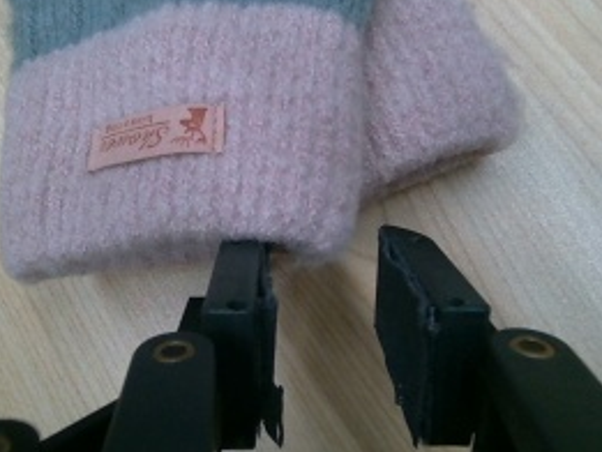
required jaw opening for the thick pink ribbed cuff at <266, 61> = 0.06 m
